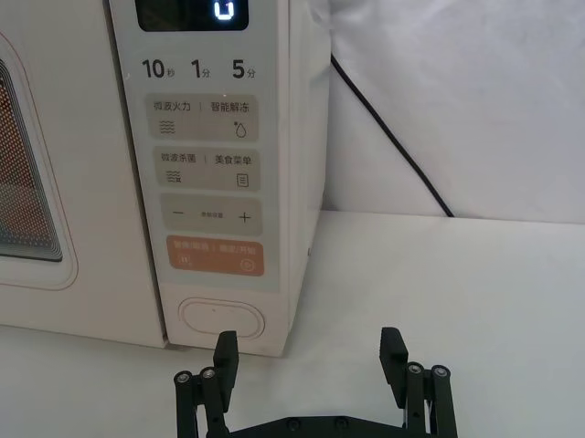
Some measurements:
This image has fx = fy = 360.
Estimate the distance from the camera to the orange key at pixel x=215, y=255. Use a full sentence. The depth of the orange key at pixel x=215, y=255 is 210 millimeters.
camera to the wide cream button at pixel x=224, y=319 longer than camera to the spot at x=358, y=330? no
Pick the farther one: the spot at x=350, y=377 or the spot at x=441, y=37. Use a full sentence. Of the two, the spot at x=350, y=377 and the spot at x=441, y=37, the farther is the spot at x=441, y=37.
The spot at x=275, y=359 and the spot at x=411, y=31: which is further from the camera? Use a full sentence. In terms of distance to the camera, between the spot at x=275, y=359 and the spot at x=411, y=31 the larger belongs to the spot at x=411, y=31.
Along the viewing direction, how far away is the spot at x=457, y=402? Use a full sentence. The camera's distance to the spot at x=457, y=402 comes out to 227 millimeters.
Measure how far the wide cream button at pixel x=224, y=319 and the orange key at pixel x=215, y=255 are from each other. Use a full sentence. distance from the wide cream button at pixel x=224, y=319 to the orange key at pixel x=215, y=255 is roughly 49 millimeters
